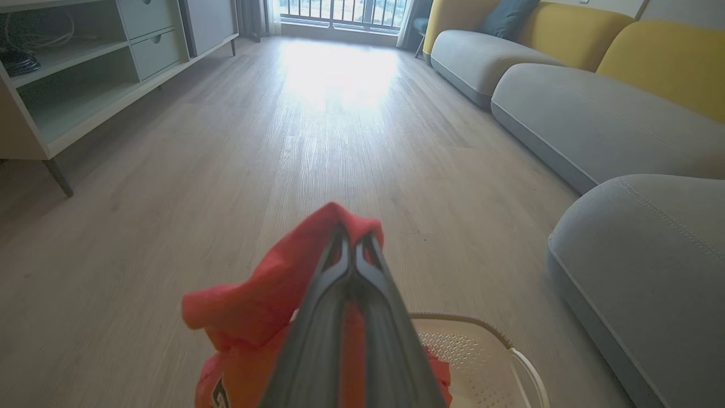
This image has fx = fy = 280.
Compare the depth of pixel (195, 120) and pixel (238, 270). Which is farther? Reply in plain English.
In terms of distance to the camera, between pixel (195, 120) and pixel (238, 270) the larger belongs to pixel (195, 120).
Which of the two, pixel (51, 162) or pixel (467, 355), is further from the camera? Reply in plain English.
Measured from the camera, the farther of pixel (51, 162) and pixel (467, 355) is pixel (51, 162).
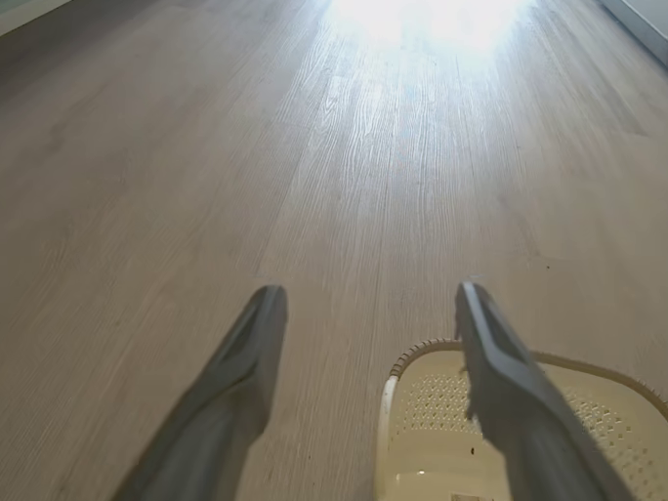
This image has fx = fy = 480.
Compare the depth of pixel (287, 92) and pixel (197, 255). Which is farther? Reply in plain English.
In terms of distance to the camera, between pixel (287, 92) and pixel (197, 255) the larger belongs to pixel (287, 92).
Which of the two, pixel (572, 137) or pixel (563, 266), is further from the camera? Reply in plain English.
Measured from the camera, the farther of pixel (572, 137) and pixel (563, 266) is pixel (572, 137).
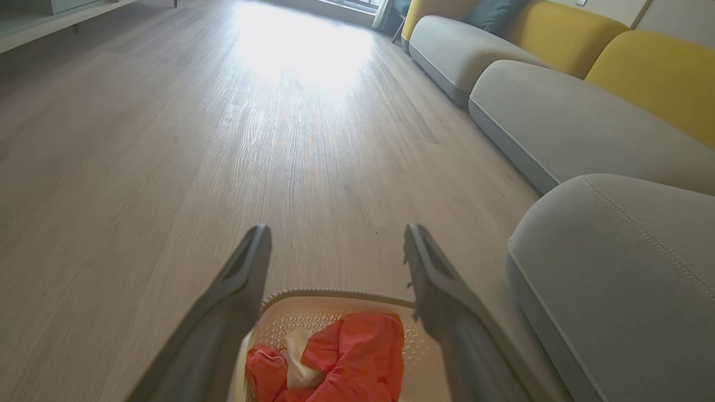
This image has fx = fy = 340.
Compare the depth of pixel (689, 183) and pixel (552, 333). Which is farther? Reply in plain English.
In terms of distance to the camera, between pixel (689, 183) and pixel (552, 333) the larger belongs to pixel (689, 183).
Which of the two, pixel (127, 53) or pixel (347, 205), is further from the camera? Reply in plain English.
Measured from the camera, the farther of pixel (127, 53) and pixel (347, 205) is pixel (127, 53).
